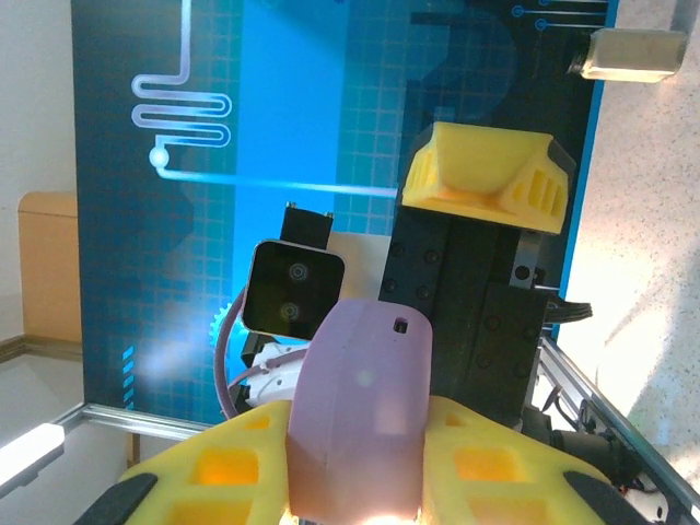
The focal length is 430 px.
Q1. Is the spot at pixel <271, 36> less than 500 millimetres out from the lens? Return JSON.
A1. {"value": false}

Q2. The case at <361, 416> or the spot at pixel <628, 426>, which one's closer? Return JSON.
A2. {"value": "case at <361, 416>"}

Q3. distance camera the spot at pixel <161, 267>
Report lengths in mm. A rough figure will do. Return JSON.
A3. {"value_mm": 861}

